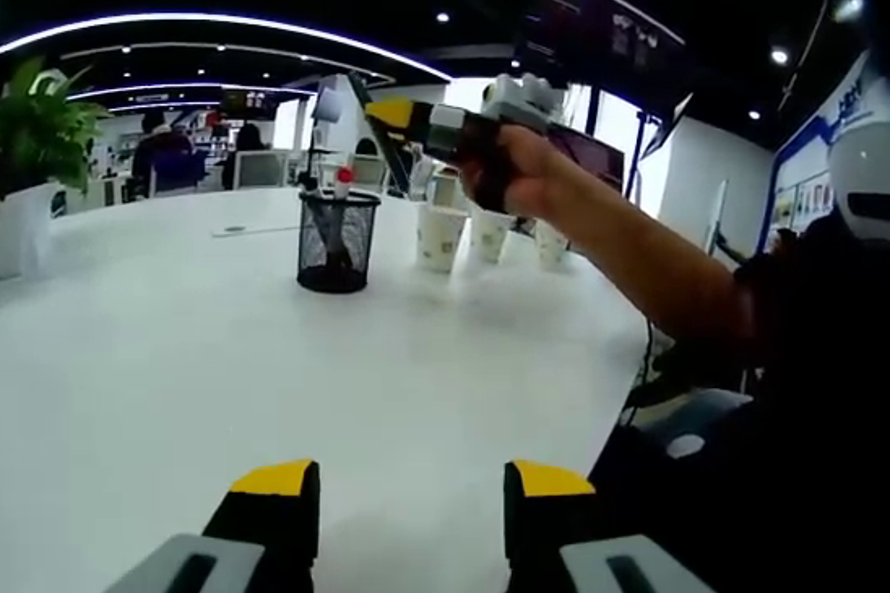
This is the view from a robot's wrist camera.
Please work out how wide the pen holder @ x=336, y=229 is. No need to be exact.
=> roughly 8 cm
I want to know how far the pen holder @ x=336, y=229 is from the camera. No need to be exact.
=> The camera is 33 cm from the pen holder @ x=336, y=229.
